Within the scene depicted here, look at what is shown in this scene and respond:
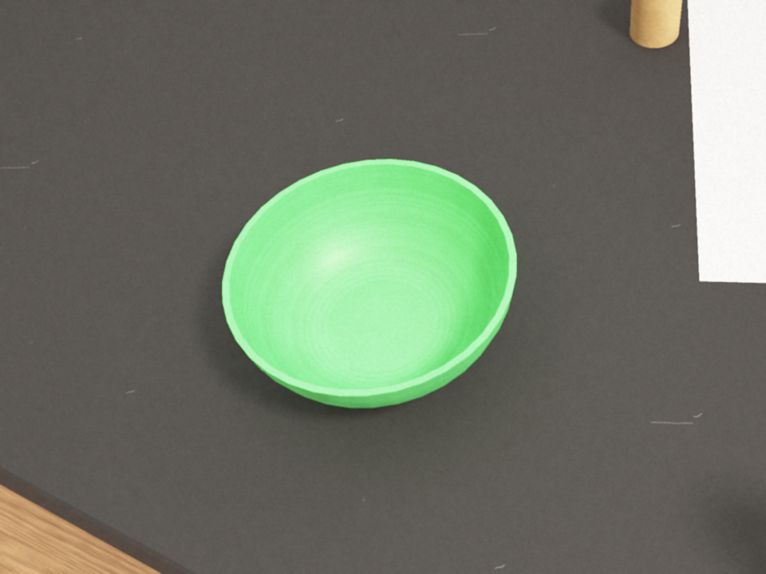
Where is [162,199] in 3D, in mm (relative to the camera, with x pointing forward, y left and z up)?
(592, 121, 48)

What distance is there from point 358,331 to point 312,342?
0.023 metres

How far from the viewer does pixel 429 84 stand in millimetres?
617

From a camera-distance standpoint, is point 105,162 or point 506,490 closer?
point 506,490

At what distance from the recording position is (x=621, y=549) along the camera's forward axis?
438 millimetres

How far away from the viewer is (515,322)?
0.511 m

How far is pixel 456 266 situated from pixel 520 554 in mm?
144

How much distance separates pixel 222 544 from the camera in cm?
46.4

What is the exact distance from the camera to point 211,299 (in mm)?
545

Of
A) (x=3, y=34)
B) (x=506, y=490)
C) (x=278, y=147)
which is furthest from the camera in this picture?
(x=3, y=34)

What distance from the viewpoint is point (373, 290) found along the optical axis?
1.736 feet

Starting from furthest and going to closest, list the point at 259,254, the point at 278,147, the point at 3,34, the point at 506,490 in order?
1. the point at 3,34
2. the point at 278,147
3. the point at 259,254
4. the point at 506,490

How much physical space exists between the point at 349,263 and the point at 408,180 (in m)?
0.052

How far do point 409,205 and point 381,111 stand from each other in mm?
100

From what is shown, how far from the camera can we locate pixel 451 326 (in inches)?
20.04

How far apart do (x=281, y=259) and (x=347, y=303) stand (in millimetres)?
39

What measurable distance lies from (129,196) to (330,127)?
0.118 m

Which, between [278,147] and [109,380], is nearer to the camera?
[109,380]

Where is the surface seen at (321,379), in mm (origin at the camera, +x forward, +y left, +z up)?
(495, 28, -43)

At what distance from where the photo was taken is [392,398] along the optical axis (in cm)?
44.8

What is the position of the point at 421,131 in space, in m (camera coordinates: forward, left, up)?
(0.596, -0.021, 0.086)

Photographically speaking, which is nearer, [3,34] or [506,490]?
[506,490]

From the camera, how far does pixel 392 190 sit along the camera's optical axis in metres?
0.528
